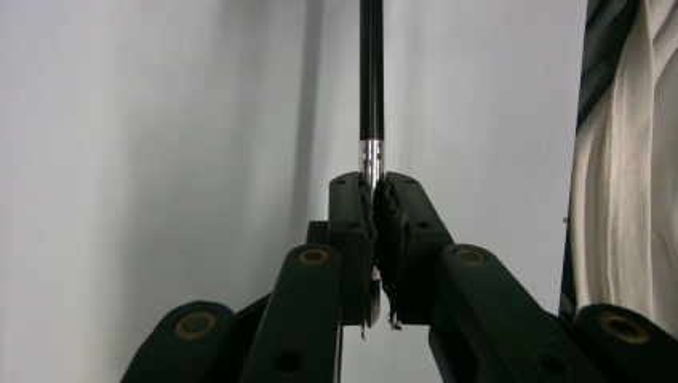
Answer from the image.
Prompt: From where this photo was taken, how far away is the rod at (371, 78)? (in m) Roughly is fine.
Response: 0.09 m

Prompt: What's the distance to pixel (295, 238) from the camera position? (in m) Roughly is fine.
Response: 0.17 m

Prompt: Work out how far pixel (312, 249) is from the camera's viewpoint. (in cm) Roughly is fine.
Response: 7 cm

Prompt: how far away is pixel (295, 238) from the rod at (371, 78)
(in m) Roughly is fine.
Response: 0.10 m

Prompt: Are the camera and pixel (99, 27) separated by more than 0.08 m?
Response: yep

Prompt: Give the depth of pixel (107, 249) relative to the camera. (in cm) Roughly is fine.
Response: 17 cm

